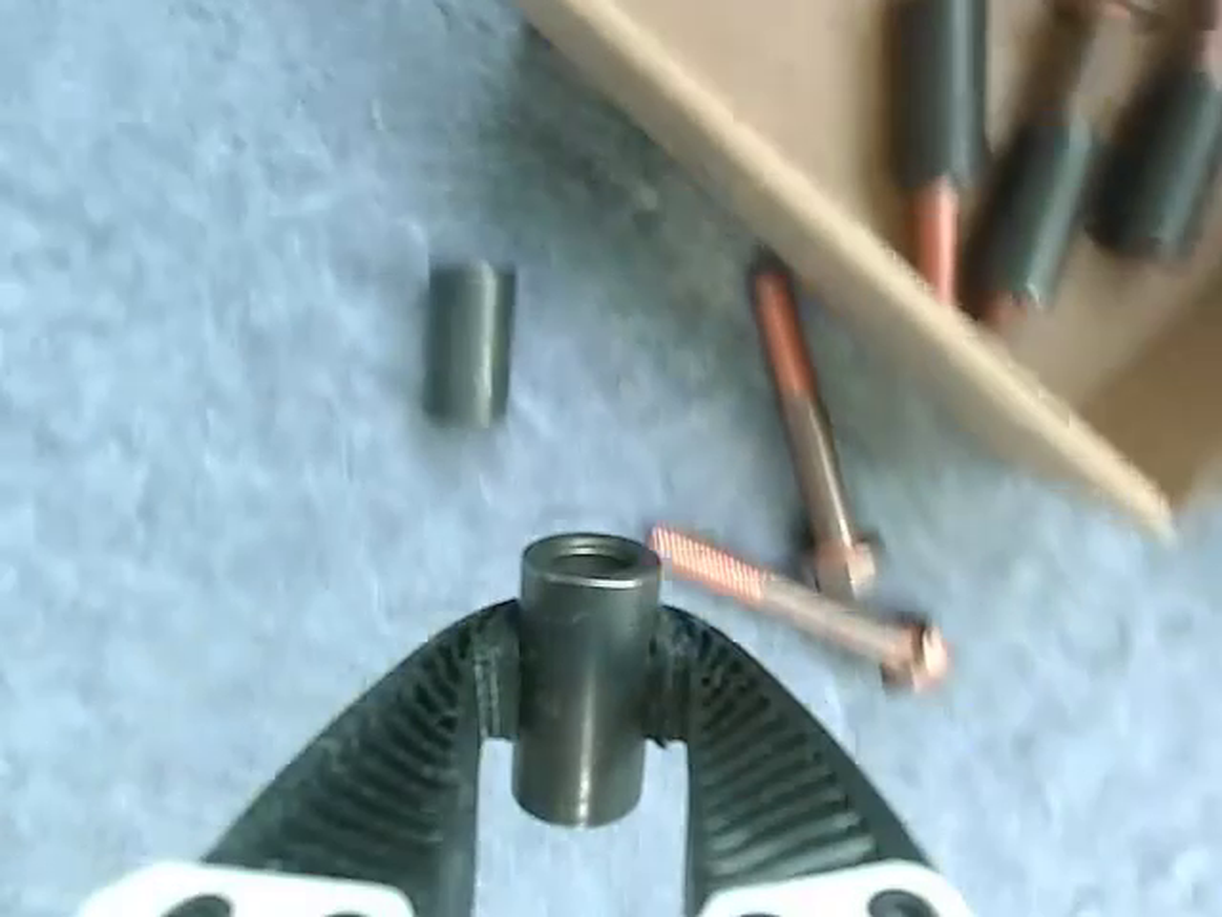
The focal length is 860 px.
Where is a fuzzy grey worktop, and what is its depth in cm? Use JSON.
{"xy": [193, 480], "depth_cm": 19.5}
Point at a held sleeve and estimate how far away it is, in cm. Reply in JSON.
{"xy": [583, 747], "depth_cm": 10.7}
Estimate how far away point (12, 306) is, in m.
0.186
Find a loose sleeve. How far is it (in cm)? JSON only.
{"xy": [468, 342], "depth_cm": 17.6}
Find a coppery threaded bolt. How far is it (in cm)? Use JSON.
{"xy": [812, 449], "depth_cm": 18.9}
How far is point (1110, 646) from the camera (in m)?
0.210
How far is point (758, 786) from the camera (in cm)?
8.9
